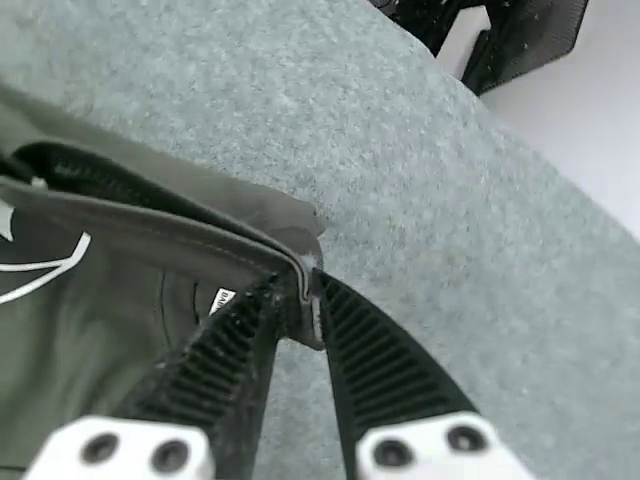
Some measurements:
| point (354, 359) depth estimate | 0.098 m |
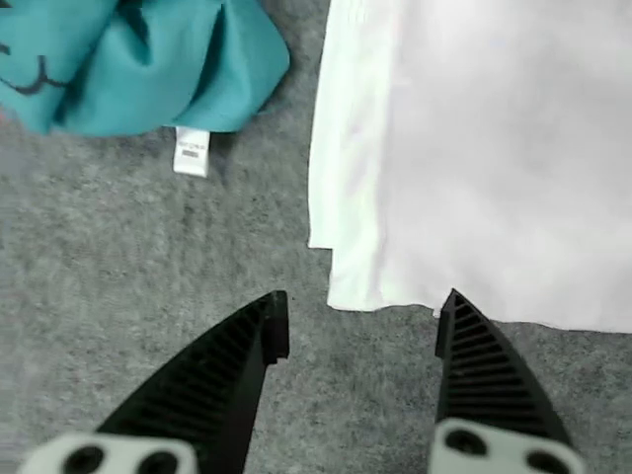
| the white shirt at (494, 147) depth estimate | 0.173 m |
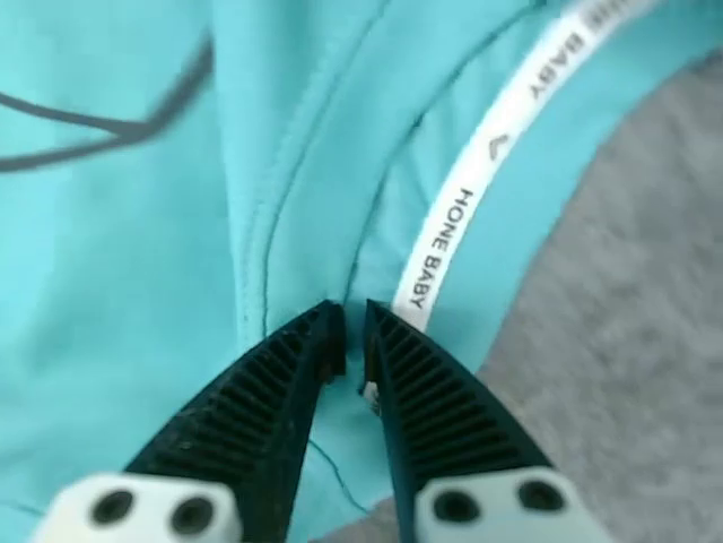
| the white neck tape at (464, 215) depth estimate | 0.117 m |
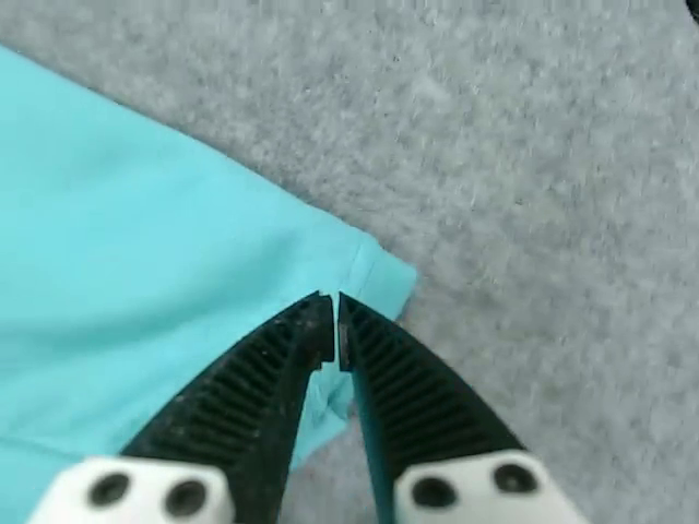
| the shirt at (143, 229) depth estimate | 0.171 m |
